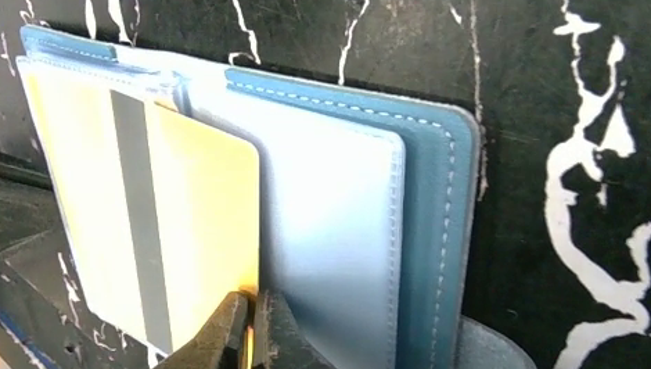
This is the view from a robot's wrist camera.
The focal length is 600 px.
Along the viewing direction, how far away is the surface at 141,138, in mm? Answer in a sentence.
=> Looking through the camera, the surface at 141,138 is about 153 millimeters away.
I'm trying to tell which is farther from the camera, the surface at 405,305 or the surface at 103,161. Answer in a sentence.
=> Of the surface at 405,305 and the surface at 103,161, the one with the larger depth is the surface at 103,161.
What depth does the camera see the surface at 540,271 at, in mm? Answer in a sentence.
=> The camera is separated from the surface at 540,271 by 102 millimeters.
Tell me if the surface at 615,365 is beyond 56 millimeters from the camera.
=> yes
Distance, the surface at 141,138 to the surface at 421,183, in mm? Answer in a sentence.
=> The surface at 141,138 and the surface at 421,183 sit about 79 millimeters from each other.
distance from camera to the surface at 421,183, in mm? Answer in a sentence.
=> The depth of the surface at 421,183 is 109 millimeters.
